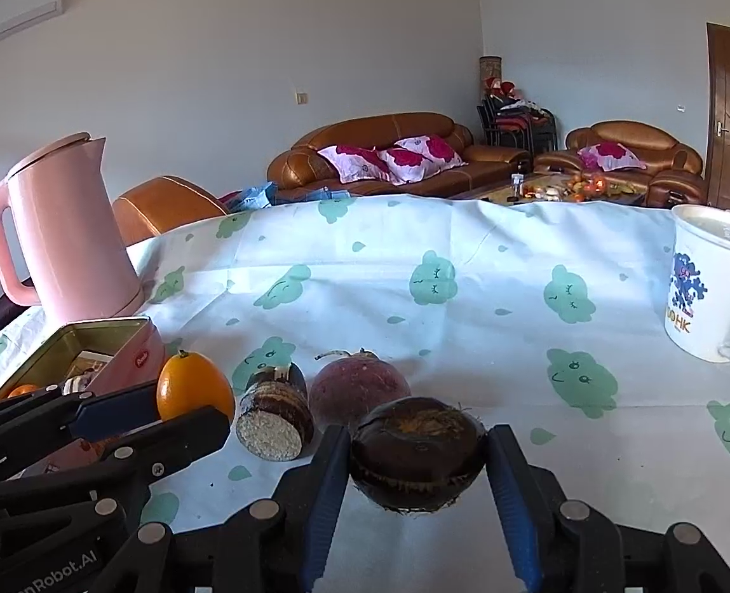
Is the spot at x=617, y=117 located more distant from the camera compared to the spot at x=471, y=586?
Yep

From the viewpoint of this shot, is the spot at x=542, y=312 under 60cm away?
Yep

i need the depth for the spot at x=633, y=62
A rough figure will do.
Roughly 265cm

